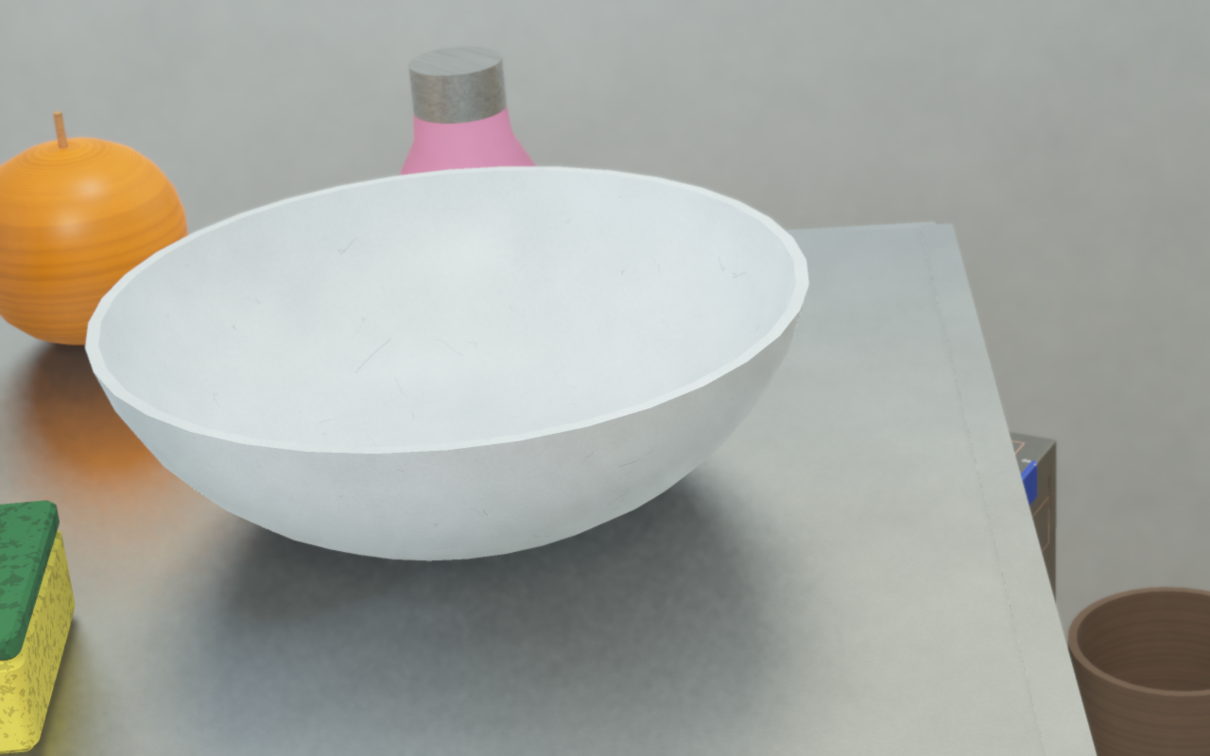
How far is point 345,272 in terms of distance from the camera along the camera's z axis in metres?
0.659

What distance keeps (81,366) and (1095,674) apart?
0.357 meters

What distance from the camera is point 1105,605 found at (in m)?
0.875

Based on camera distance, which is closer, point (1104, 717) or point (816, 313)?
point (816, 313)

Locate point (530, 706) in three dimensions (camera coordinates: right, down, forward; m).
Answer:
(-0.015, 0.068, 0.515)

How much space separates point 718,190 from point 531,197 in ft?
1.882

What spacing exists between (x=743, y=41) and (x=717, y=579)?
67.2cm

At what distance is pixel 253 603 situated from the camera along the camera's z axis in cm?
56.3

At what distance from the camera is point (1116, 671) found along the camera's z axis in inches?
35.04

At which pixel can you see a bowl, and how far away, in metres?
(452, 353), 0.656 metres

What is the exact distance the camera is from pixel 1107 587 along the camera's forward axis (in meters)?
1.285

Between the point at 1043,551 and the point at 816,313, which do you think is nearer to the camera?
the point at 816,313

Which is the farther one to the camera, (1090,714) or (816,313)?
(1090,714)

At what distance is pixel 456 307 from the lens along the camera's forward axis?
0.662 metres

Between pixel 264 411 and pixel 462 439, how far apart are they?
51 millimetres

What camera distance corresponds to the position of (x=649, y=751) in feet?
1.629

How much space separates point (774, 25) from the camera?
46.81 inches

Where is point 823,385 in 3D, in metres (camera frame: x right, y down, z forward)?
(0.057, 0.002, 0.647)
